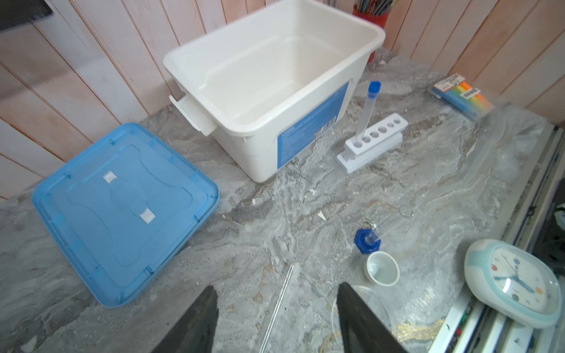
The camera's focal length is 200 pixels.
(1) How far to the left or right of where the gripper is pointing is the white six-hole rack @ (374, 140), in cm?
Solution: 19.7 centimeters right
(2) Estimate the distance between the camera and the white six-hole rack @ (374, 140). Report lengths in cm.
Solution: 38.7 centimeters
